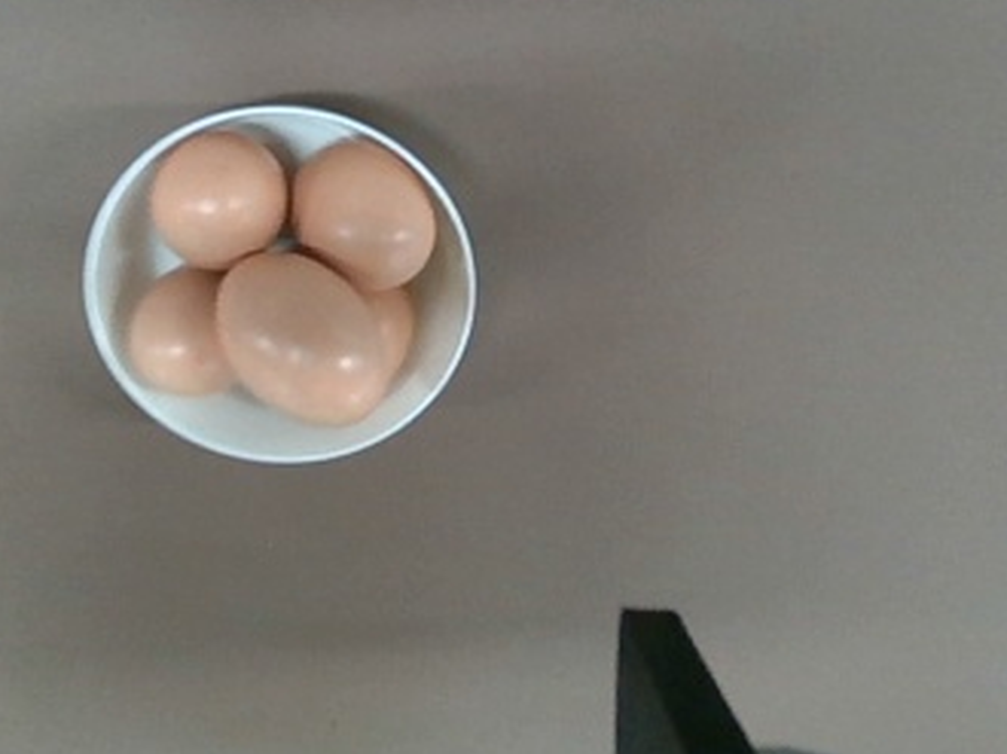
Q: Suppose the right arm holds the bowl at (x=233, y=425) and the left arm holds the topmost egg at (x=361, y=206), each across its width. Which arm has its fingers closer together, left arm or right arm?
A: left arm
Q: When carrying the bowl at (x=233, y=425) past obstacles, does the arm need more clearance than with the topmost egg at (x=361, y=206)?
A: yes
